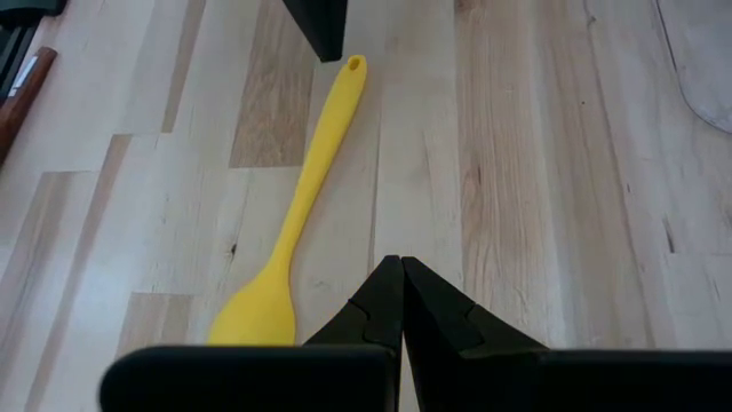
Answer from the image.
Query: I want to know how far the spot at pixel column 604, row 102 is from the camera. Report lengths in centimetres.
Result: 19.7
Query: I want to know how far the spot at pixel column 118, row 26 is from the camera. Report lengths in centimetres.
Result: 27.8
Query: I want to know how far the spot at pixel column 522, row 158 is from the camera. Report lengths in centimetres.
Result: 19.4
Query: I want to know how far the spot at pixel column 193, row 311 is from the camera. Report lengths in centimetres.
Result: 19.4
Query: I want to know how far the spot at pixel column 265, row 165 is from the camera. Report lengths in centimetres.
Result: 21.7
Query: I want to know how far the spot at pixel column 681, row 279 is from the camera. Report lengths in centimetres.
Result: 16.4
